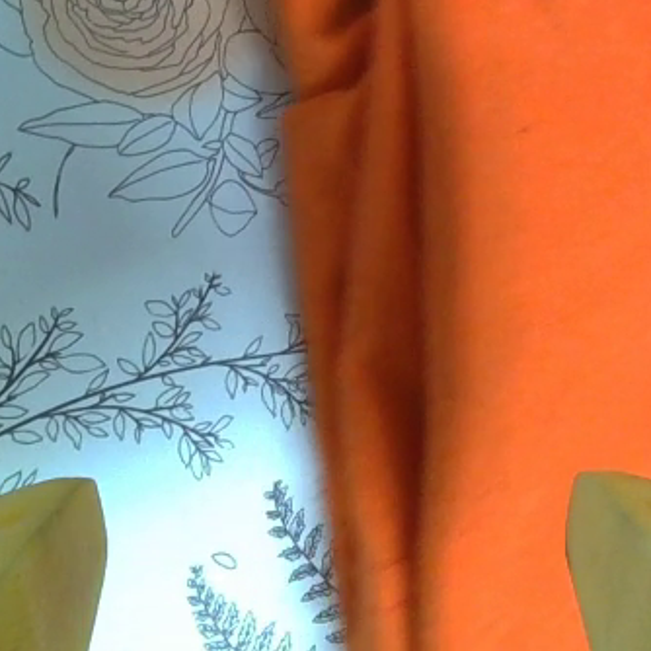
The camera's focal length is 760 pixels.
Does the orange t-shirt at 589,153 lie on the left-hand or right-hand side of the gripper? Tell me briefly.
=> Confirmed: right.
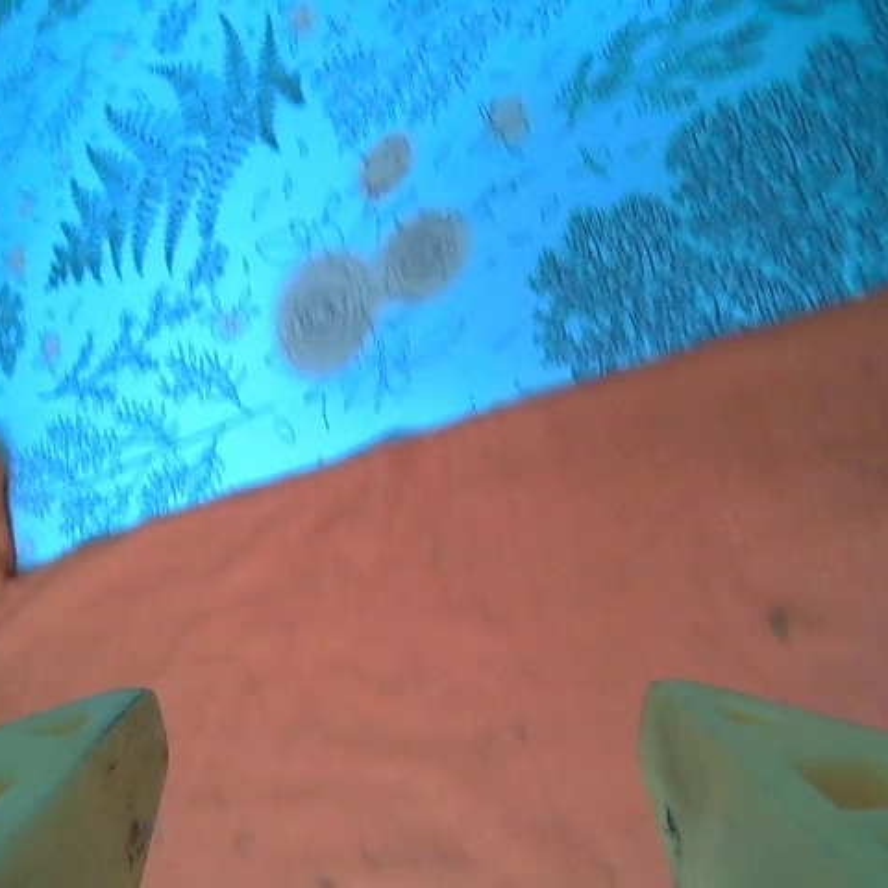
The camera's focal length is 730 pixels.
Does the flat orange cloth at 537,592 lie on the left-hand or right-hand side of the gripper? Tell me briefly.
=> Confirmed: right.
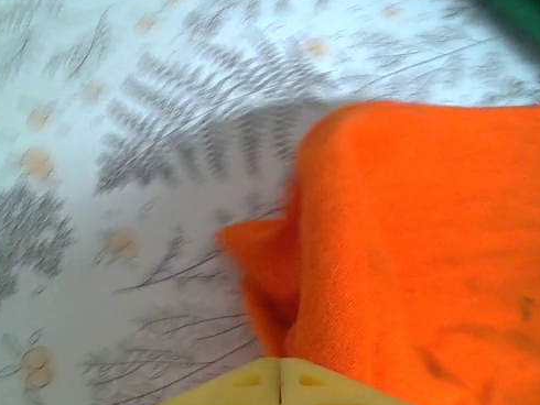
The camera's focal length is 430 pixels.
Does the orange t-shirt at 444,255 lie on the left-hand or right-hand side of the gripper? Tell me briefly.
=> Confirmed: right.
